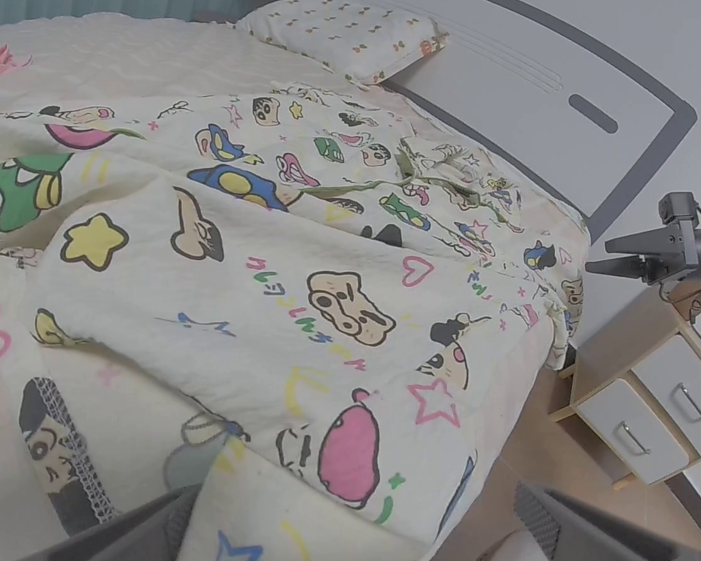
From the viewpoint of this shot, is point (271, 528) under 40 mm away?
no
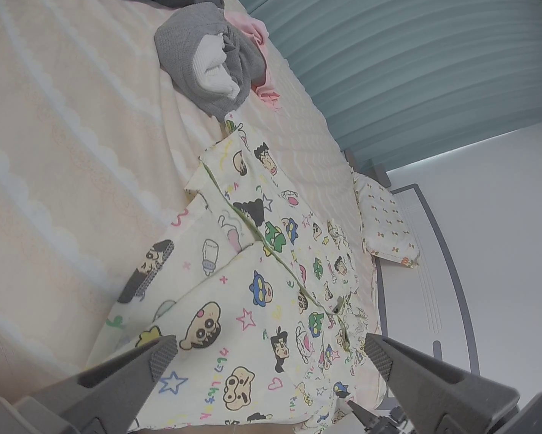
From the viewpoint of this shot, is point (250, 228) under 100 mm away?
no
